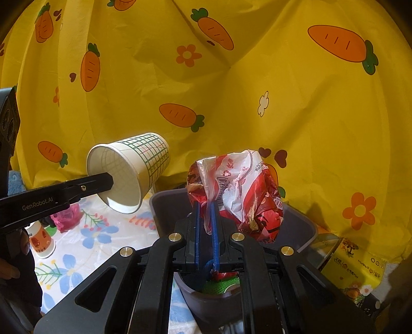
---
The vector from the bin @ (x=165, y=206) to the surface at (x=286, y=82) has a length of 393 mm.
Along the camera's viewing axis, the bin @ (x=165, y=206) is 310 mm out.
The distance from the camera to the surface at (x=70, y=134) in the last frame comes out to 397 mm.
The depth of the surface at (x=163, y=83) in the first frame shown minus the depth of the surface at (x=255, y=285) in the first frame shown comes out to 440 mm.
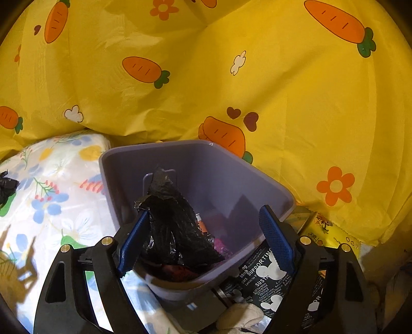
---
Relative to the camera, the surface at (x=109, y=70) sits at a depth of 356 mm.
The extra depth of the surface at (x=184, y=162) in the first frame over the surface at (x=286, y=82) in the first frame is 301 mm.
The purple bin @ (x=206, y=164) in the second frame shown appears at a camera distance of 348 mm.
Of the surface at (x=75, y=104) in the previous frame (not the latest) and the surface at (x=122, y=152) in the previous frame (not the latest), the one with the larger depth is the surface at (x=75, y=104) in the previous frame (not the latest).
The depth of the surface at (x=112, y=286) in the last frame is 43 mm.
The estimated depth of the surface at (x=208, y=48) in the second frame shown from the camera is 388 mm.
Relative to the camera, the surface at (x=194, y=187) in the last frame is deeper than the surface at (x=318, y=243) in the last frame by 167 mm.
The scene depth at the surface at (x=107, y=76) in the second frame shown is 362 mm.
